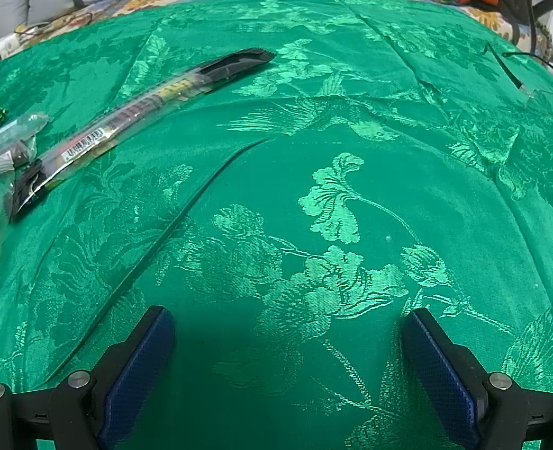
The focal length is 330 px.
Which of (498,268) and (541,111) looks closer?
(498,268)

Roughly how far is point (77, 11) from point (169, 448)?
130.9 centimetres

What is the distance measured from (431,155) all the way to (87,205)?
194 mm

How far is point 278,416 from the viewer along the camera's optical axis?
0.318 ft

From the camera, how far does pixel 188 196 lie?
156 mm

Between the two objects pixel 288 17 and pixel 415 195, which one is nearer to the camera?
pixel 415 195

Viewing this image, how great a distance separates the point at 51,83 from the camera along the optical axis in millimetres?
274

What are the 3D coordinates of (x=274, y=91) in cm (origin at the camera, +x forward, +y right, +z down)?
(21.5, -0.1, -9.3)

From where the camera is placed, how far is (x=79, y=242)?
141 mm

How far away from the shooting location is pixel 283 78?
0.746 feet

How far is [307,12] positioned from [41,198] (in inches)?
13.85

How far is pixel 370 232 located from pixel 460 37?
0.355 m

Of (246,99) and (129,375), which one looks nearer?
(129,375)

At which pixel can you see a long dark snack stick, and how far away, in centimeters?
(136, 117), 19.0 centimeters

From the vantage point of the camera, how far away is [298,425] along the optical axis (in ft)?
0.311

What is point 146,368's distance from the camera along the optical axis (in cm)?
8.7

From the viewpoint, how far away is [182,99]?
0.205 metres

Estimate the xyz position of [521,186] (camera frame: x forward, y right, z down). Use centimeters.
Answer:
(15.6, 14.7, -2.3)
